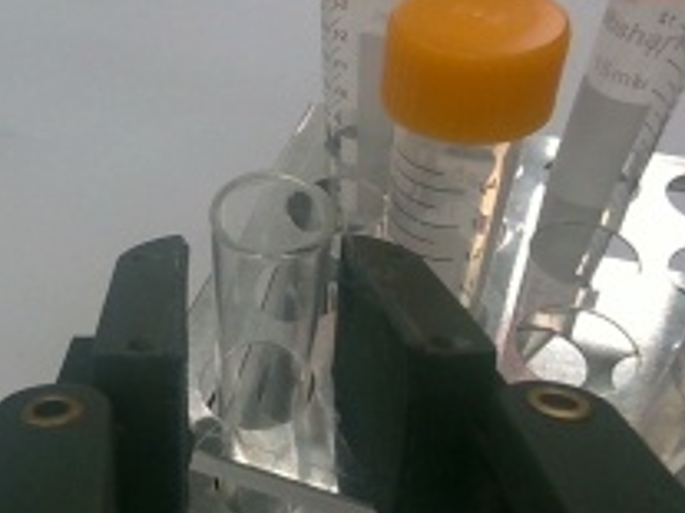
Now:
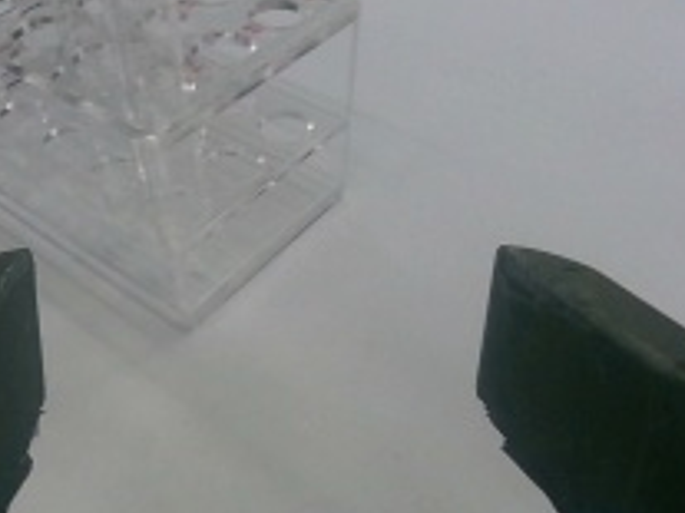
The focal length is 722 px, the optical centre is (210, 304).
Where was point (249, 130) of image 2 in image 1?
out of view
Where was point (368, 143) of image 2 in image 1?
out of view
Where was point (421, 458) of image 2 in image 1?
out of view
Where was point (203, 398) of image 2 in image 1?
out of view
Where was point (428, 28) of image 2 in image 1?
[21, 41]
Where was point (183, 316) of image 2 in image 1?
out of view
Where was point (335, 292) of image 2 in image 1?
out of view
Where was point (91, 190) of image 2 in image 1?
out of view
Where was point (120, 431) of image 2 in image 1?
out of view
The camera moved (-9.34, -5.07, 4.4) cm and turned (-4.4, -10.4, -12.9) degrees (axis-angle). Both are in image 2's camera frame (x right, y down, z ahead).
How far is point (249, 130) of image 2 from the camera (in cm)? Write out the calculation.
Match in image 1: out of view, so can't triangulate
Estimated depth ≈ 23.2 cm
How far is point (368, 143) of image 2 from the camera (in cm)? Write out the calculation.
Match in image 1: out of view, so can't triangulate
Estimated depth ≈ 27.4 cm
